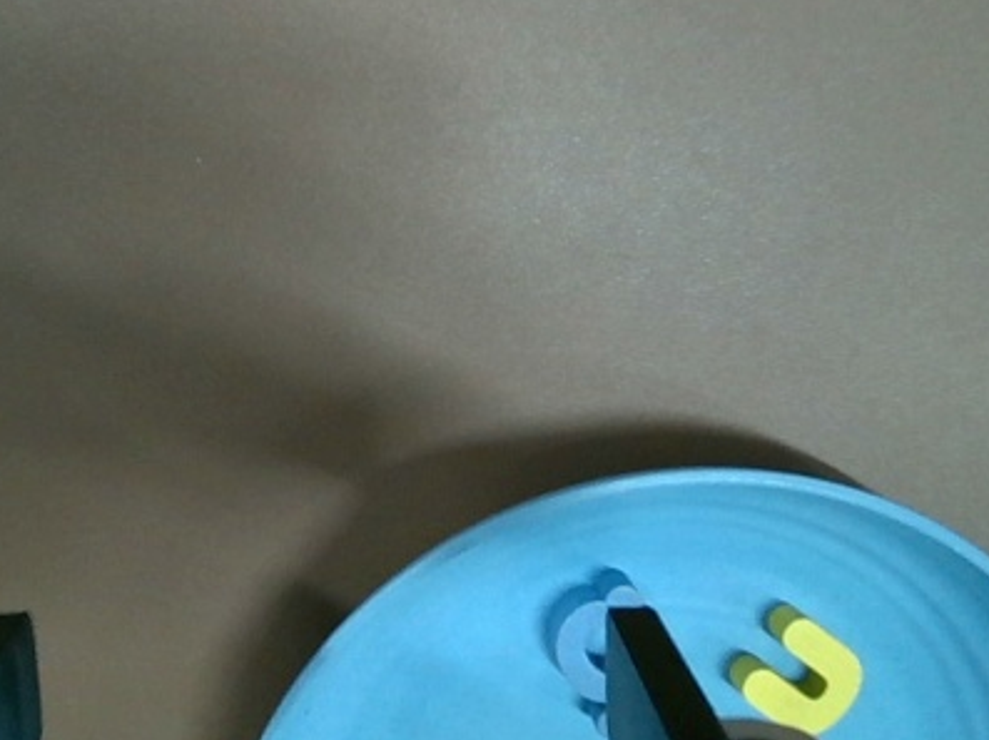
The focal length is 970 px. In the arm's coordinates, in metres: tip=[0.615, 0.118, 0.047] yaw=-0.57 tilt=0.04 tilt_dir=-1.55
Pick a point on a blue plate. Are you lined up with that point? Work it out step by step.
Blue plate: pixel (980, 594)
Going straight down, the gripper lands at: (331, 507)
Gap right in the image ≈ 0.137 m
Gap up in the image ≈ -0.016 m
Image right, in the arm's axes = (cos(yaw), sin(yaw)) = (cos(-0.57), sin(-0.57)) = (0.842, -0.540)
Image up, in the arm's axes = (-sin(yaw), cos(yaw)) = (0.540, 0.842)
Move = gap right · image right + gap up · image up = 0.137 · (0.842, -0.540) + (-0.016) · (0.540, 0.842) = (0.107, -0.087) m
Target = tip + move = (0.615, 0.118) + (0.107, -0.087) = (0.722, 0.031) m
Length of the move = √(0.107² + (-0.087)²) = 0.138 m
Lined up (within 0.02 m)? 0.138 ≥ 0.02, so no
